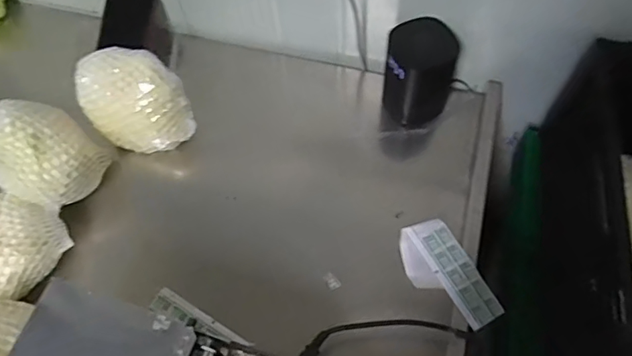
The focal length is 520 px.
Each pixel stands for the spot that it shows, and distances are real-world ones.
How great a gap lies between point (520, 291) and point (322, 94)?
0.461 meters

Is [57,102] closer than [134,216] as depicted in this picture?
No

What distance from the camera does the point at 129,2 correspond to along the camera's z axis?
0.857 meters

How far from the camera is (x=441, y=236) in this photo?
0.715 metres

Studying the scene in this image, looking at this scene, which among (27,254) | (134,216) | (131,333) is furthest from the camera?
(134,216)

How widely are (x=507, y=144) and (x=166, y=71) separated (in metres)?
0.633

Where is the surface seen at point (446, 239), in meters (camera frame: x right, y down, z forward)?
(0.181, 0.084, 0.714)

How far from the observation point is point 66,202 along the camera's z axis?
0.745m

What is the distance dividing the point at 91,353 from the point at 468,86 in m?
0.670

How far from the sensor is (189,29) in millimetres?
916

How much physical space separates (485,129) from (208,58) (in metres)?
0.481

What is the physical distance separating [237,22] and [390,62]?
27.7 centimetres

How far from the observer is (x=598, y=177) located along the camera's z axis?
0.596 meters

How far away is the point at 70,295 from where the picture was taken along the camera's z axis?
1.844ft

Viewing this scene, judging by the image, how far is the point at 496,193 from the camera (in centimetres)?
96.3

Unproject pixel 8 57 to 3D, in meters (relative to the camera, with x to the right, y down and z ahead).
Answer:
(-0.558, -0.219, 0.989)

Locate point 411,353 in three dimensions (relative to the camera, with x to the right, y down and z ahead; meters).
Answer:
(0.132, 0.241, 0.710)

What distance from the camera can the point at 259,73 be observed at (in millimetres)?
929

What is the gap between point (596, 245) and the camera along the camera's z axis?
0.585m

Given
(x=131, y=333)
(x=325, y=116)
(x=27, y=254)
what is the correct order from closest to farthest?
(x=131, y=333) < (x=27, y=254) < (x=325, y=116)

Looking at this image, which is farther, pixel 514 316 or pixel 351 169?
pixel 351 169

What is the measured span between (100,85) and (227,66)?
9.34 inches

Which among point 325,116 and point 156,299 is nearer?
point 156,299
